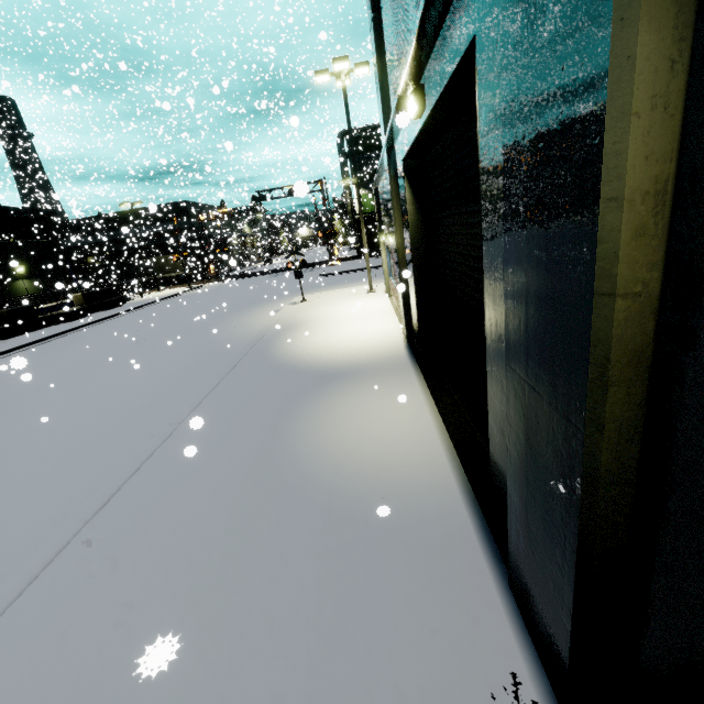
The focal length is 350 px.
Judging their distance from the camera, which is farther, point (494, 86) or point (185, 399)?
point (185, 399)

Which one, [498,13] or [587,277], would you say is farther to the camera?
[498,13]

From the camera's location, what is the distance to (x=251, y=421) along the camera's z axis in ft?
22.0

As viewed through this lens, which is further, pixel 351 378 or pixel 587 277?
pixel 351 378

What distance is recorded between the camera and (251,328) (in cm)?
1603

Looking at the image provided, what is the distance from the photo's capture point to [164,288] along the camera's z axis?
4391 centimetres

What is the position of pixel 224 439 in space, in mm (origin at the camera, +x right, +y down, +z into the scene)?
(-2249, 1548, 6230)

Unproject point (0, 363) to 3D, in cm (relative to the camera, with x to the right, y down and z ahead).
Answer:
(-1711, 56, 1714)

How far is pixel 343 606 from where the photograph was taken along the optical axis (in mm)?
3098

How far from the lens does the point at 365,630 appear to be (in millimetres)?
2883

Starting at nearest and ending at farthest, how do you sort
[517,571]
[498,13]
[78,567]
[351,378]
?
[498,13] < [517,571] < [78,567] < [351,378]

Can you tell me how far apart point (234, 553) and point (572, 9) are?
4743 millimetres

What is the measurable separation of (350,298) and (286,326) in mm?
4850

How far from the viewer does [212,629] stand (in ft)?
10.2

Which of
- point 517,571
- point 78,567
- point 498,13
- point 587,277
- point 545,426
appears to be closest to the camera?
point 587,277

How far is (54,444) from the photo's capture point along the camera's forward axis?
7.70 metres

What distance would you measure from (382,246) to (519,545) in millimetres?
15364

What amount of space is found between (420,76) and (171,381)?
9865mm

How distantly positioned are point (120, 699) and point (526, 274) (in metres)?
4.18

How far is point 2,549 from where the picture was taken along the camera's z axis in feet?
15.9

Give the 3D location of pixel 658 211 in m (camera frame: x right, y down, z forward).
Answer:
(1.06, -0.48, 1.21)

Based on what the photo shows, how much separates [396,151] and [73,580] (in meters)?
9.19
